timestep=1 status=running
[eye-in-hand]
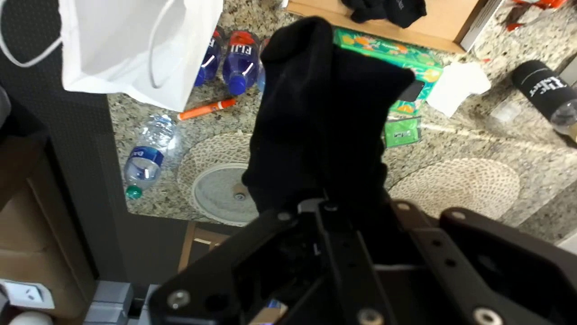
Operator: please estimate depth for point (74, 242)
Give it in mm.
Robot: 2265 millimetres
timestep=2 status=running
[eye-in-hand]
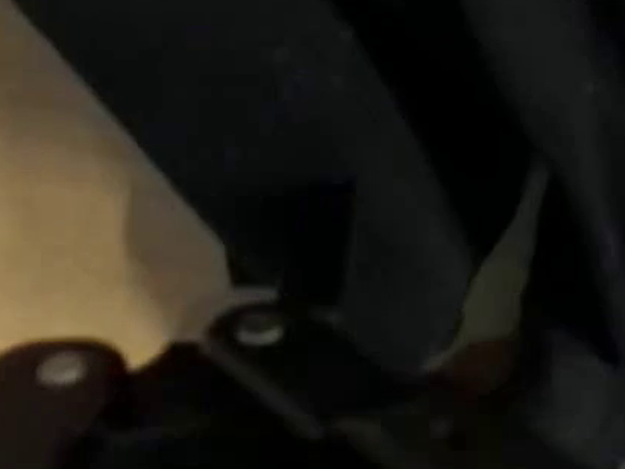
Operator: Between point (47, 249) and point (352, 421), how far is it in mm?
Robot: 120 millimetres
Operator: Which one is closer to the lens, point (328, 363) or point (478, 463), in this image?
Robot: Point (478, 463)
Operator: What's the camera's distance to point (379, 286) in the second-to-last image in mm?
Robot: 78 millimetres
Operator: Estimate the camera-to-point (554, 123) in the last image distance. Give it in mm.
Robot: 152 millimetres
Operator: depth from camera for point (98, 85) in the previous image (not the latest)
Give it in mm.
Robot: 419 millimetres
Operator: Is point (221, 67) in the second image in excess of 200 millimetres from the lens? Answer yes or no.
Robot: No
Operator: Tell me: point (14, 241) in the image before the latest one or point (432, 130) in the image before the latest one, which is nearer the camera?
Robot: Point (432, 130) in the image before the latest one
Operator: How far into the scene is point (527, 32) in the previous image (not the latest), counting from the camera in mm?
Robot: 714 millimetres
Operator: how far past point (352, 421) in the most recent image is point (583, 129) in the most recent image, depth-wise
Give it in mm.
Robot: 58 millimetres
